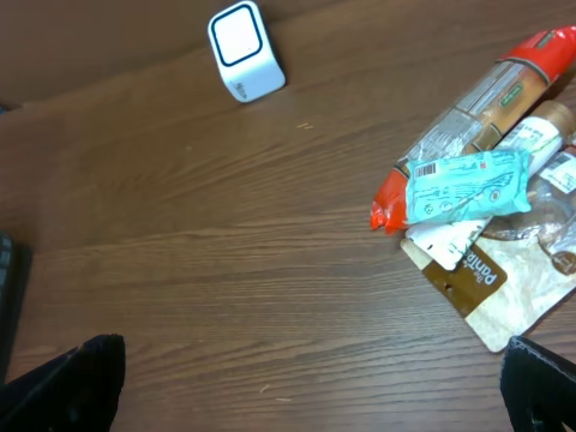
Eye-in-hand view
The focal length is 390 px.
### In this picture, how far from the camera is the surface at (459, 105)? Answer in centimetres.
43.9 centimetres.

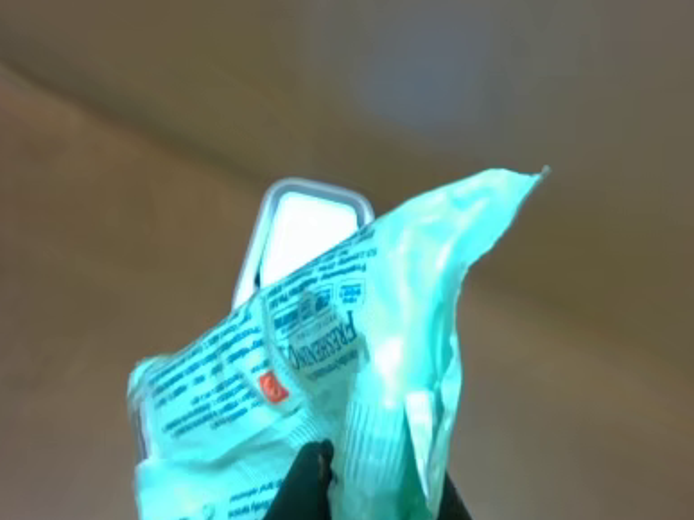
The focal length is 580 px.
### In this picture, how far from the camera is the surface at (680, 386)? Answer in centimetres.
49.8 centimetres.

